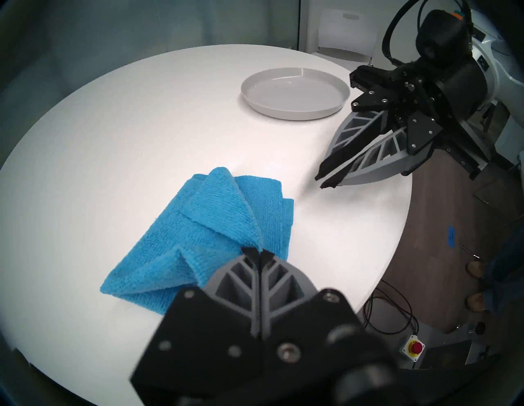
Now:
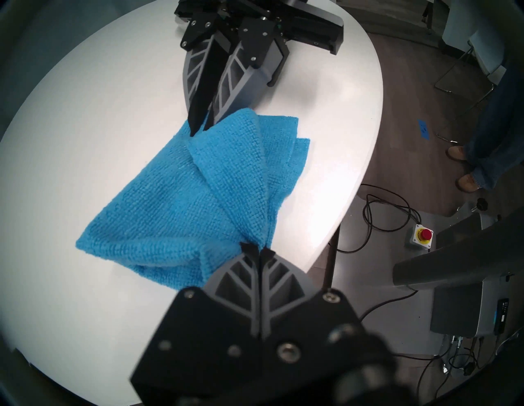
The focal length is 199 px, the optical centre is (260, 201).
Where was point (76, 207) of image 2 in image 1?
[93, 237]
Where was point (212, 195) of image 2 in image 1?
hidden
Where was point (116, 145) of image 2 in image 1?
[147, 196]
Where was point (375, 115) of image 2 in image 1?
[380, 265]
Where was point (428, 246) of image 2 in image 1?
[414, 360]
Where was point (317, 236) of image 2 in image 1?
hidden
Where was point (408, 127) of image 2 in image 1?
[436, 231]
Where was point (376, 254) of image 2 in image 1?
hidden
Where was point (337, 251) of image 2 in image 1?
hidden
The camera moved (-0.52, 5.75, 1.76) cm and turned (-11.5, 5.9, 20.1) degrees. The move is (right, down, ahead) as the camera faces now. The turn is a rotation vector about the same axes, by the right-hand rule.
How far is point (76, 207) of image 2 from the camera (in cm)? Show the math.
Same point in image 1: (93, 237)
Lens distortion: too large to triangulate
Depth: about 15.8 cm
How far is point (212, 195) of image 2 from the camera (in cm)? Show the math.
Same point in image 1: hidden, so can't triangulate
Depth: about 13.3 cm
